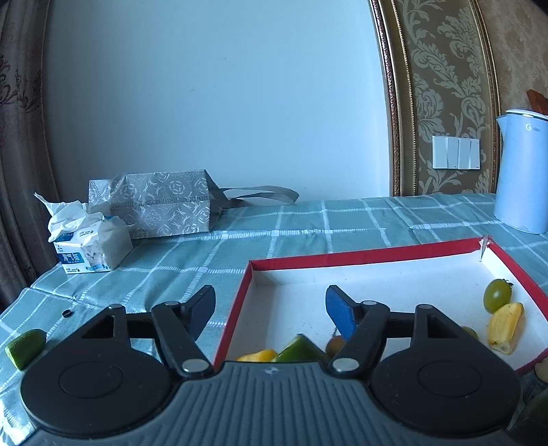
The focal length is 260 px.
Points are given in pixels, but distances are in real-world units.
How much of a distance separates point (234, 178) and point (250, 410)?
721mm

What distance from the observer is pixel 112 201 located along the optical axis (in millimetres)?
449

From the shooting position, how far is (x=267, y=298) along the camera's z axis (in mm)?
278

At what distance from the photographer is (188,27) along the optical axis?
57.0 cm

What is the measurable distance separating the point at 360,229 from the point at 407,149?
0.32m

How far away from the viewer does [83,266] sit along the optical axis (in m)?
0.37

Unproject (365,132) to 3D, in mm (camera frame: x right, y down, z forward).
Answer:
(254, -258, 622)

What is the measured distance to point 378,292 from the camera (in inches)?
10.08

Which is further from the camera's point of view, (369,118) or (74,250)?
(369,118)

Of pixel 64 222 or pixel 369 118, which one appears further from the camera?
pixel 369 118

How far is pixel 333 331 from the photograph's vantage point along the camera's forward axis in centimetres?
21.9

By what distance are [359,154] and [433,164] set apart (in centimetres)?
21.3

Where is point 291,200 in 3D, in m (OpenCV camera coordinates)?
(0.045, -0.063, 0.575)

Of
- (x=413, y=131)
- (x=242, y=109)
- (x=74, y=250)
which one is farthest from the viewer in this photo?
(x=242, y=109)

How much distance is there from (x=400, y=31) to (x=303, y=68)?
295mm

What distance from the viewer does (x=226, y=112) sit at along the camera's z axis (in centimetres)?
66.7

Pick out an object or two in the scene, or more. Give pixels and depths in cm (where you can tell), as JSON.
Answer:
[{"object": "tissue pack", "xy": [89, 247], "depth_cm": 35.0}, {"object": "grey patterned bag", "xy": [160, 205], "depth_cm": 47.1}, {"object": "lime wedge", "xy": [24, 347]}]

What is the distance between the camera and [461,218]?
1.322 feet
